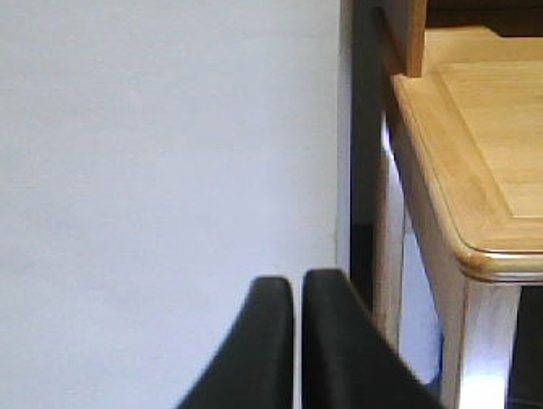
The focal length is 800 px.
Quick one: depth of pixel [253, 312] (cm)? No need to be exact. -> 11 centimetres
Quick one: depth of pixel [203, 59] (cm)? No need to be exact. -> 75 centimetres
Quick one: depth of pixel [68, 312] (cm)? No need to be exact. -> 91 centimetres
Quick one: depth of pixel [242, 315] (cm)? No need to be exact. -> 10 centimetres
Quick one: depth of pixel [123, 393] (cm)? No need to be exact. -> 96 centimetres
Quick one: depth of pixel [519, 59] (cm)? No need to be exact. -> 80 centimetres
